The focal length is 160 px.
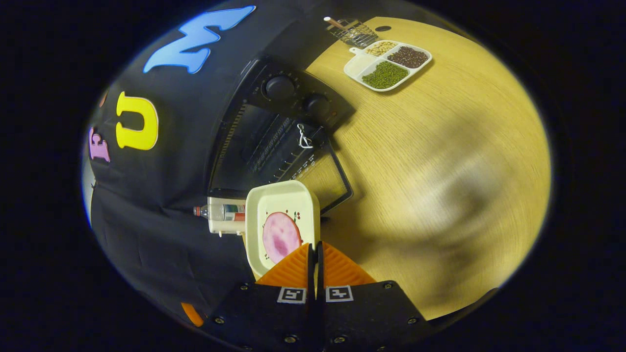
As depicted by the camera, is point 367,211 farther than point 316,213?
Yes

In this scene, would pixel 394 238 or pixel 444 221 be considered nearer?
pixel 444 221

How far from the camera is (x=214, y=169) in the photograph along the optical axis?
25.4cm

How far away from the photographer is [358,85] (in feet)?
0.794

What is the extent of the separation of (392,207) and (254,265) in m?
0.217

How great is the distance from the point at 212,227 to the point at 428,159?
60.6 centimetres

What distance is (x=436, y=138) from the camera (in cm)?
14.4

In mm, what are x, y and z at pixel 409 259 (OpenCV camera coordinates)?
(123, 120, 146)

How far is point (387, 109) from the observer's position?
199 mm

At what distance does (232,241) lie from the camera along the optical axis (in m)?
1.013

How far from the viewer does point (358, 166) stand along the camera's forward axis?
23.3 centimetres

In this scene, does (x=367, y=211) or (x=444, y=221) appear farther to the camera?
(x=367, y=211)

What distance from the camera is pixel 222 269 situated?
806 millimetres

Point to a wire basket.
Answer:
(355,32)

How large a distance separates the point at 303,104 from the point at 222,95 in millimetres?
501

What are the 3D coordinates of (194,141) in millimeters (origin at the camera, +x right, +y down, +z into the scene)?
(-536, -180, 543)

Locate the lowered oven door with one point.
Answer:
(325,178)

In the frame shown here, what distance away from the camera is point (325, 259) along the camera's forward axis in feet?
0.349

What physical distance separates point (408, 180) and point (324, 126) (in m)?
0.166

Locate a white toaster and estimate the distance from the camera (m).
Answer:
[220,225], 0.449 m
